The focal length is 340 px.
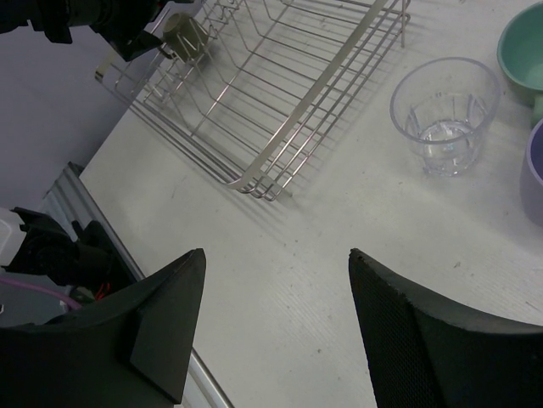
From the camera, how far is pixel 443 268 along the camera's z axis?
0.31 meters

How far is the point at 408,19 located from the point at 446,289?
32.9 cm

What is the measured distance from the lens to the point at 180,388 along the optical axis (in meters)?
0.11

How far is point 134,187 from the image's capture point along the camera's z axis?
57.3 centimetres

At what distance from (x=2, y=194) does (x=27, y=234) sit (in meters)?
0.34

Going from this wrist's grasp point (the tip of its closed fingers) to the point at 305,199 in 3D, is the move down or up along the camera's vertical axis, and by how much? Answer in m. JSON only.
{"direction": "up", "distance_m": 0.030}

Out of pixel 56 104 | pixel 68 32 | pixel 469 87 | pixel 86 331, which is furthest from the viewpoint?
pixel 56 104

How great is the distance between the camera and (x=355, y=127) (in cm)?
40.4

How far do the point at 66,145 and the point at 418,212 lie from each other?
0.68 meters

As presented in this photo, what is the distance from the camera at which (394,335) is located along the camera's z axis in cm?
8.9

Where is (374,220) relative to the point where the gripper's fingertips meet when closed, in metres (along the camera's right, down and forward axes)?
(0.105, -0.006, 0.209)

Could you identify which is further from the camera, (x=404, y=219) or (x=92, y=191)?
(x=92, y=191)

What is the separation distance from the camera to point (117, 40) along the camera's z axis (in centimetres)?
44.0

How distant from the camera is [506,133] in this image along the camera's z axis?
1.058 ft

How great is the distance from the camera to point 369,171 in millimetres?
379

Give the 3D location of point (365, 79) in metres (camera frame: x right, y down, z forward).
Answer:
(0.108, -0.161, 0.414)

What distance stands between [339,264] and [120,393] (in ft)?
1.01

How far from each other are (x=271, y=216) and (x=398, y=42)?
26.8cm

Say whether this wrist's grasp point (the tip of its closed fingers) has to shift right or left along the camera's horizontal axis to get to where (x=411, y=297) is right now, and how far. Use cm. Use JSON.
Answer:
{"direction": "right", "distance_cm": 3.7}

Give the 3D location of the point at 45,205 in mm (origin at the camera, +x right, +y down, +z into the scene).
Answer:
(-483, -8, 684)

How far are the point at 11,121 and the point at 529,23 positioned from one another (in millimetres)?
762

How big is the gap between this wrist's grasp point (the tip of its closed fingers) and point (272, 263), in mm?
256

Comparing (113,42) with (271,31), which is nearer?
(113,42)

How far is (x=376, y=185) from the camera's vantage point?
1.212 ft

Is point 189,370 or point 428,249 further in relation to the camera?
point 189,370

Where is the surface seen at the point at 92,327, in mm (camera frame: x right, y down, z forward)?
(-35, 22, 62)

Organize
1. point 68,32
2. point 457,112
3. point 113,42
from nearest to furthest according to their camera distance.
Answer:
point 457,112
point 68,32
point 113,42
